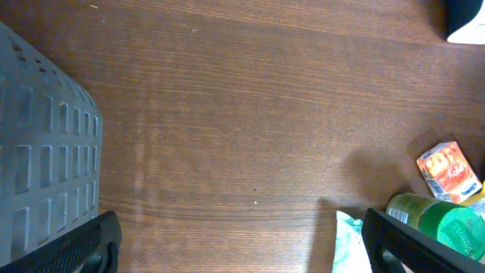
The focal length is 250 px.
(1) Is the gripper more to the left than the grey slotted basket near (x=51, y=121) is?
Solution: no
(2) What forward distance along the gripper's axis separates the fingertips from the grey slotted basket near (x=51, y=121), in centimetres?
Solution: 9.6 cm
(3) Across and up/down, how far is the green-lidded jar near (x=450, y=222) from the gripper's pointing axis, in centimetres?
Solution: right 22.9 cm, down 13.1 cm
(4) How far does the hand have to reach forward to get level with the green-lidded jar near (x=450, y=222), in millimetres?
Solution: 130 mm
